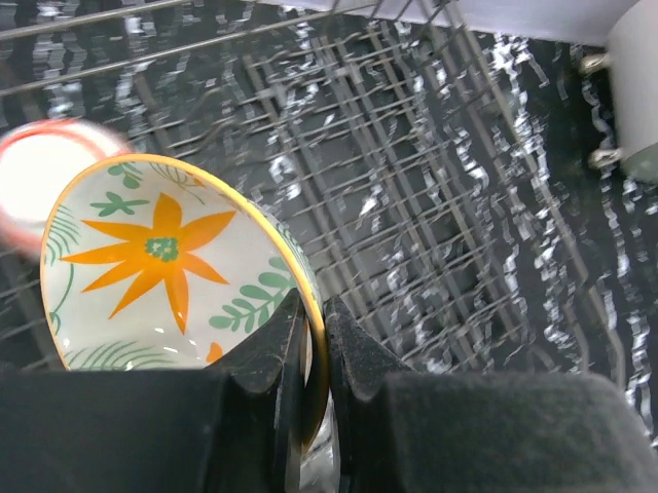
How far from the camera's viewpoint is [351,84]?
0.416 meters

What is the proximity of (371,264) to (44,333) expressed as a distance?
0.281 m

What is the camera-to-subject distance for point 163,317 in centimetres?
17.7

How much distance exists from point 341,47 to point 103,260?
0.348 meters

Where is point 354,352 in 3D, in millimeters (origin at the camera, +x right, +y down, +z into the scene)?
(7, 23, 90)

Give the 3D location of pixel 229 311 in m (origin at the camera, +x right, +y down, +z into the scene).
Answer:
(-0.039, 0.027, 0.173)

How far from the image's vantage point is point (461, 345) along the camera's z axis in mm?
415

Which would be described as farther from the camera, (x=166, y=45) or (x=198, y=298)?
(x=166, y=45)

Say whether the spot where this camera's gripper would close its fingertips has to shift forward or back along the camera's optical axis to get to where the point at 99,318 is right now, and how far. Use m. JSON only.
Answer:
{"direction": "forward", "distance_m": 0.022}

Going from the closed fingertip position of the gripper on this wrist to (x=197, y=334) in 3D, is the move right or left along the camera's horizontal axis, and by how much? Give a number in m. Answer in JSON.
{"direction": "left", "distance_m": 0.053}

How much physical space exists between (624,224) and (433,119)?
0.296 metres

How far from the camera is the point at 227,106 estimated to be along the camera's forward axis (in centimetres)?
37.4

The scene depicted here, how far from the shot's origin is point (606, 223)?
50.1 cm

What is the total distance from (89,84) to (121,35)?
55mm

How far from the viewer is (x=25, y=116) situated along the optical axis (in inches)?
12.67

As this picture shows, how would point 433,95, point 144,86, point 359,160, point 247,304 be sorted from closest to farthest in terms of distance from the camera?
point 247,304 → point 144,86 → point 359,160 → point 433,95

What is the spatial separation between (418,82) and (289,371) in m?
0.427

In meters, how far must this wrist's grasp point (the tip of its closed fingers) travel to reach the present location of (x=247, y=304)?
0.036

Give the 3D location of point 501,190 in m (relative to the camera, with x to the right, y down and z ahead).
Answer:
(0.205, -0.067, 0.459)

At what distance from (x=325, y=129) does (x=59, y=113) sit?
0.232 meters

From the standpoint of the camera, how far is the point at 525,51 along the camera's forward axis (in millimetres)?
499

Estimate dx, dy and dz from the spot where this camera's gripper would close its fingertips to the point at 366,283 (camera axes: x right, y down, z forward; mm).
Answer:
(45, 15, 242)

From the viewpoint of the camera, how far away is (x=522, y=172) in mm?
472

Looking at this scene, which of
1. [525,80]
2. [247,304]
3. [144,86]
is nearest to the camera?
[247,304]

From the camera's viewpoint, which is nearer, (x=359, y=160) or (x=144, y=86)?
(x=144, y=86)

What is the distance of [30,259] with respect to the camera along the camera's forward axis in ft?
1.011

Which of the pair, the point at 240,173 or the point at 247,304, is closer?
the point at 247,304
